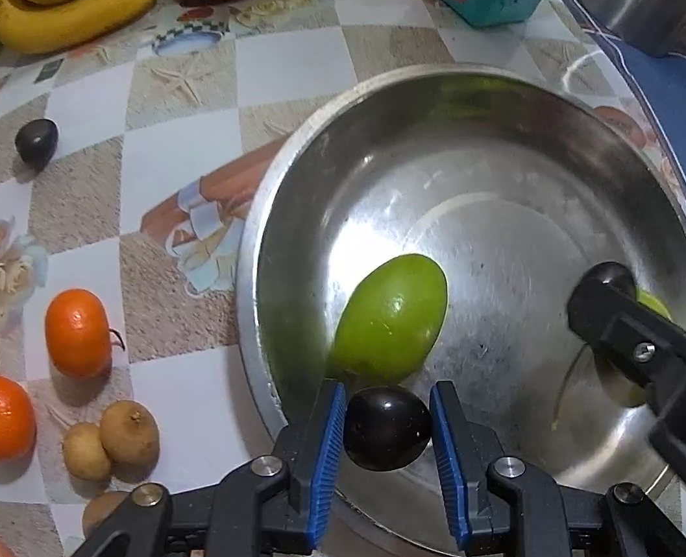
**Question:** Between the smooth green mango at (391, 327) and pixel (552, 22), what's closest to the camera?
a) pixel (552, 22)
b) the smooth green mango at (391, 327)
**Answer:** b

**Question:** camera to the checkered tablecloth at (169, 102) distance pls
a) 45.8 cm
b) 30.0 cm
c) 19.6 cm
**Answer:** c

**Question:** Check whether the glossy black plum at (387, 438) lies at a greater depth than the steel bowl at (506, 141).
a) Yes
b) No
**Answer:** b

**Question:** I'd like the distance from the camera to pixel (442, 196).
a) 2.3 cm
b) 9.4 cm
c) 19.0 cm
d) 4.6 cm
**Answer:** c

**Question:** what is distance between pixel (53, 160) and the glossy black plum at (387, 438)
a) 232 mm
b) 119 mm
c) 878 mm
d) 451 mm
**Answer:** a

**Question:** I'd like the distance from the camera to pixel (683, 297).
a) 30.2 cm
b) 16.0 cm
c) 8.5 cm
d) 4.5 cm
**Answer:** b

